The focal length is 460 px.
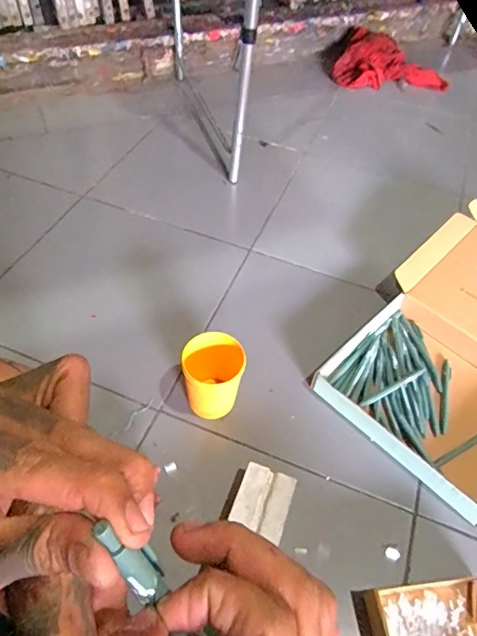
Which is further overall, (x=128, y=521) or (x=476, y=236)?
(x=476, y=236)

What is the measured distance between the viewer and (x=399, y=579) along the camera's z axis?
22.90 inches

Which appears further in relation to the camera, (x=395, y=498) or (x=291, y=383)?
(x=291, y=383)

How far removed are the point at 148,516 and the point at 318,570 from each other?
50.7cm

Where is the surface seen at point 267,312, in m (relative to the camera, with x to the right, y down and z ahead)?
(0.052, -0.009, 0.814)

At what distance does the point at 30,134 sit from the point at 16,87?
191 millimetres

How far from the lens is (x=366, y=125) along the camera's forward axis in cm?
120.8

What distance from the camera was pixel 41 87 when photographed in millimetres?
1222

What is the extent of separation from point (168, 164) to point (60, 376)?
37.52 inches

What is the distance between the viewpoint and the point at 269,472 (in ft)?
2.057

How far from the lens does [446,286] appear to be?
827 mm

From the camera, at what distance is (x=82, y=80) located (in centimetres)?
125.2

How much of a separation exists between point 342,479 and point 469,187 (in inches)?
30.35

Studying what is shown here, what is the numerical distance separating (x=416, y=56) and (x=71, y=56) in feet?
3.581

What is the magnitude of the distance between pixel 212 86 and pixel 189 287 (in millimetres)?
695

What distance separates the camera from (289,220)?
990mm

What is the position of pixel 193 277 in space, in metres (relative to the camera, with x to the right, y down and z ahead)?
(-0.086, -0.076, 0.872)

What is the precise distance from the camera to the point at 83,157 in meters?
1.063

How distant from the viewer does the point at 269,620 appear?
5.94 inches

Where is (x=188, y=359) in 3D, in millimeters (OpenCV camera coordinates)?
(-71, 59, 648)

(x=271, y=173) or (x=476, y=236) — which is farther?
(x=271, y=173)

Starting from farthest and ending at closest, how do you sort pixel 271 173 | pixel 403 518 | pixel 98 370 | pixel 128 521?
pixel 271 173 → pixel 98 370 → pixel 403 518 → pixel 128 521

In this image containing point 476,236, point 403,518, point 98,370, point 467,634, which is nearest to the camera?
point 467,634
